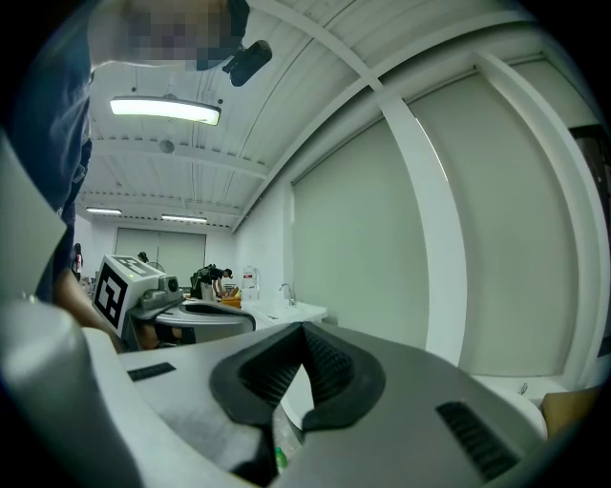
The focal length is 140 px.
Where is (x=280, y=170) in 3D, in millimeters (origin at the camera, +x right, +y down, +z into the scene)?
(-433, -1239, 2094)

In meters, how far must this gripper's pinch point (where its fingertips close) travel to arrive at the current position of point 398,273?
0.99

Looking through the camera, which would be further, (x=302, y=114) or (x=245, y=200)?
(x=245, y=200)

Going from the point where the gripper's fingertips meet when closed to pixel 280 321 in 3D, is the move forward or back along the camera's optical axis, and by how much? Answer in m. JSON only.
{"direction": "forward", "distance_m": 0.858}

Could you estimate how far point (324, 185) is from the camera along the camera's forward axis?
1507 mm

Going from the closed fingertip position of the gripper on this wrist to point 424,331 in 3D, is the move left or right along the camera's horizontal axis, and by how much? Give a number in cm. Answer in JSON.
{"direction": "right", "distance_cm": 74.1}

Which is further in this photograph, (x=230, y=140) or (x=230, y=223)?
(x=230, y=223)

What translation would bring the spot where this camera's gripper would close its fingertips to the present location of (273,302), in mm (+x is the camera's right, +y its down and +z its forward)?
(-413, 621, 1584)

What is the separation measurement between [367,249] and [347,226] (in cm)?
27.9

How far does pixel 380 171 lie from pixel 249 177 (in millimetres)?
2089

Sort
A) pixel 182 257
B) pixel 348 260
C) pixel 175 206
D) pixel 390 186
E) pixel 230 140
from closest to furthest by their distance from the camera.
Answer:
pixel 390 186 → pixel 348 260 → pixel 230 140 → pixel 175 206 → pixel 182 257

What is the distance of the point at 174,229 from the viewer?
3487 millimetres

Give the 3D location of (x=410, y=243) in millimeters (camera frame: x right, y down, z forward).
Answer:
(668, -31, 824)

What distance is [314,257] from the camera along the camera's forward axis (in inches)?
61.34

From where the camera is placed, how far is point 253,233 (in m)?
2.89

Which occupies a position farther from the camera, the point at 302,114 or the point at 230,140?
the point at 230,140

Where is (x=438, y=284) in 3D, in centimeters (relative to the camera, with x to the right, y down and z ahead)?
(67.8, 18.8, 58.2)

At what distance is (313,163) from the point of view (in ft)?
5.38

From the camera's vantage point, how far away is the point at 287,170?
6.179 feet

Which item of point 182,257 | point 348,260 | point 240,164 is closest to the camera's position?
point 348,260

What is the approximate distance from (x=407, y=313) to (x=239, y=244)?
412.0cm

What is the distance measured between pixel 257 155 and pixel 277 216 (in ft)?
3.07

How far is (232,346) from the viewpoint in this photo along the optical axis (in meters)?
0.07

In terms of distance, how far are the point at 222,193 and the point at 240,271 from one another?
2065 millimetres

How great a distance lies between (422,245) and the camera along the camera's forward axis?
761 millimetres

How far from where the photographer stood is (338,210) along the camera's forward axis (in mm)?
1334

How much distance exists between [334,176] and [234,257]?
4.17 metres
